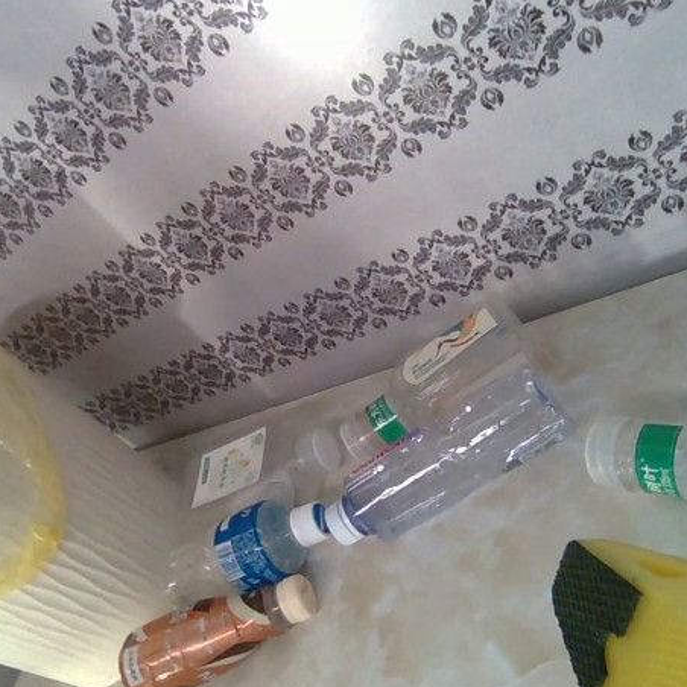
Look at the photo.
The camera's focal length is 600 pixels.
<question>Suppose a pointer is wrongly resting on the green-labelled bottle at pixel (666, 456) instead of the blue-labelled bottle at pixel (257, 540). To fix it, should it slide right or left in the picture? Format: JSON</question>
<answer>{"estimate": "left"}</answer>
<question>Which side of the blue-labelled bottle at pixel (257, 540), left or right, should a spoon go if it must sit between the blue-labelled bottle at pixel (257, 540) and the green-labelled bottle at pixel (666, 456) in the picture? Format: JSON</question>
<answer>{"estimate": "right"}</answer>
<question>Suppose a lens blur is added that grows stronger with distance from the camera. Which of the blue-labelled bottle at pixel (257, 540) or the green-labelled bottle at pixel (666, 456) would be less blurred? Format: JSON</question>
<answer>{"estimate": "the green-labelled bottle"}</answer>
